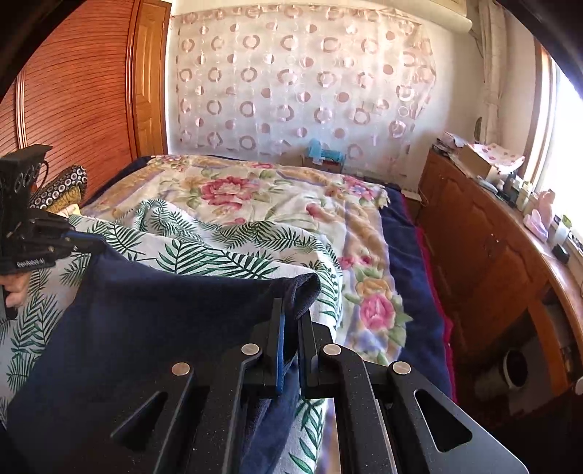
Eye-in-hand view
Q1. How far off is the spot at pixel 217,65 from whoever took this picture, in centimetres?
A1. 136.2 cm

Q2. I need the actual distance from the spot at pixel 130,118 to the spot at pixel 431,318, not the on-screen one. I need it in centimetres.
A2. 160.1 cm

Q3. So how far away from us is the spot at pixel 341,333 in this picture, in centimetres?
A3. 52.4 cm

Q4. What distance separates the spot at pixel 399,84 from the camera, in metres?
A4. 1.245 m

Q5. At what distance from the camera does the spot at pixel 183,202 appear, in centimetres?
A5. 84.8 cm

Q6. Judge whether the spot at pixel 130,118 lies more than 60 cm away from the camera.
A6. yes

